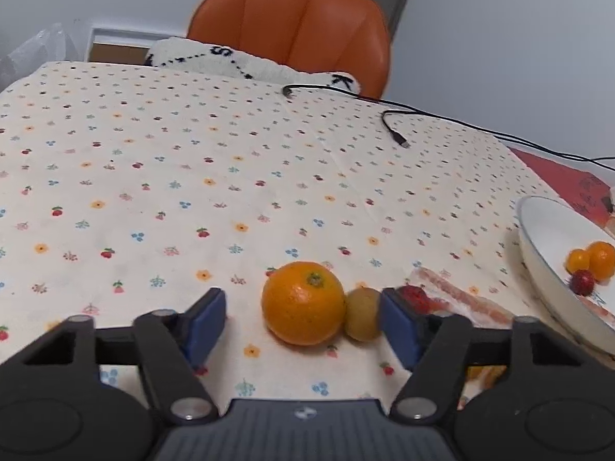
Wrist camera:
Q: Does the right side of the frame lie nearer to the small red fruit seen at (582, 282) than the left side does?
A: yes
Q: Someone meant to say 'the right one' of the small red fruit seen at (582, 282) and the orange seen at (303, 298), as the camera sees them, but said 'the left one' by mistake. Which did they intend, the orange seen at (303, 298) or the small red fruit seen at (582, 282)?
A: the small red fruit
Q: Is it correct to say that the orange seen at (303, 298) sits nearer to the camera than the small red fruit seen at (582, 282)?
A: yes
